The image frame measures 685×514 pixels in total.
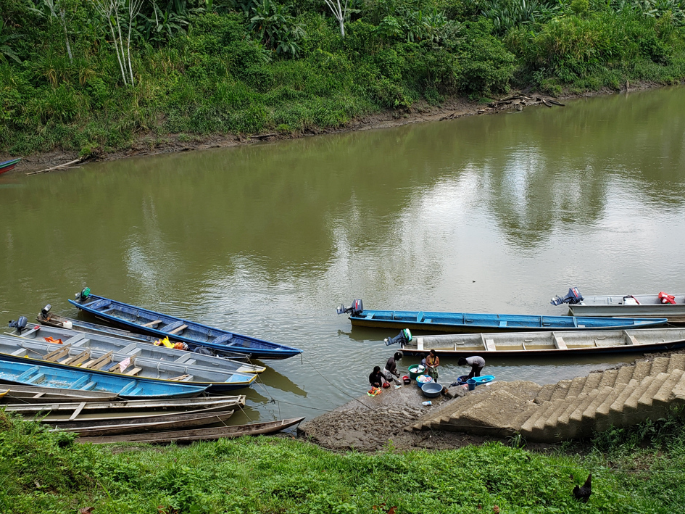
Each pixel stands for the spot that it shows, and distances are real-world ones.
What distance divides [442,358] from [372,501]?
5.77m

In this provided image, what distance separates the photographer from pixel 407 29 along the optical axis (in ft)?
120

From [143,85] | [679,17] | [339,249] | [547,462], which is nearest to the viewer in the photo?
[547,462]

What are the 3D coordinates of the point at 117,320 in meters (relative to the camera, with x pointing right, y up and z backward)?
(-5.02, -1.43, -13.26)

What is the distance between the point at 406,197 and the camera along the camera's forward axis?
21300 millimetres

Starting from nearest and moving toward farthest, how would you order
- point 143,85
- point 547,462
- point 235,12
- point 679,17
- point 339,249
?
point 547,462, point 339,249, point 143,85, point 235,12, point 679,17

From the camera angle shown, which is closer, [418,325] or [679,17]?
[418,325]

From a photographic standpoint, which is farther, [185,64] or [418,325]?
[185,64]

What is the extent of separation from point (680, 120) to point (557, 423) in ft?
94.7

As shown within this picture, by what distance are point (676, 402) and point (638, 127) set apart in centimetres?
2683

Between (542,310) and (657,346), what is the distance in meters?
2.61

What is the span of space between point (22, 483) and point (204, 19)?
3344cm

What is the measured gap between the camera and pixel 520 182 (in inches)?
865

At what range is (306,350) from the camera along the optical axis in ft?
39.9

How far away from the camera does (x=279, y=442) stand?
8620 millimetres

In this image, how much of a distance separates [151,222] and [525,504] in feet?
57.6

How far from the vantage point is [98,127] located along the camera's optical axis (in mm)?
29872

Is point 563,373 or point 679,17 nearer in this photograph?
point 563,373

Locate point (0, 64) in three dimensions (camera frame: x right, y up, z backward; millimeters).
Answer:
(-17391, 9834, -30584)

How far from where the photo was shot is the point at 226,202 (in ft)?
73.1

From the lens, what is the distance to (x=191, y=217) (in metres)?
20.9

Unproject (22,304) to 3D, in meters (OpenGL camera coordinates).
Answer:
(-8.01, -1.20, -15.05)

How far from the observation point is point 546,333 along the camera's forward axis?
1167cm
